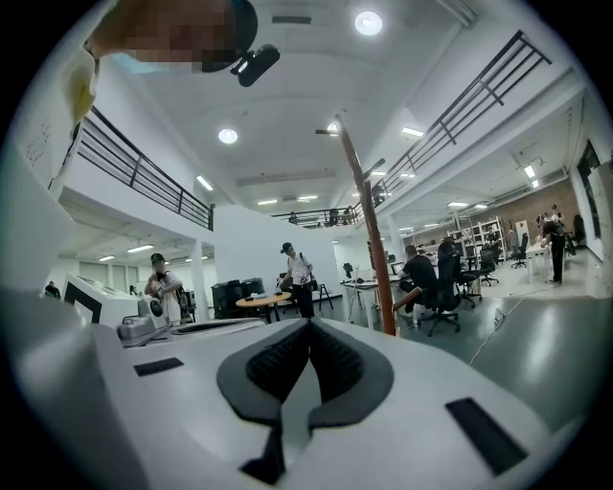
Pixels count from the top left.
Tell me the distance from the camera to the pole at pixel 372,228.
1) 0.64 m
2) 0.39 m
2

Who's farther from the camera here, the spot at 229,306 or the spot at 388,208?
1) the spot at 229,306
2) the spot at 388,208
2

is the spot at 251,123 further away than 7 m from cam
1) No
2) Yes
1

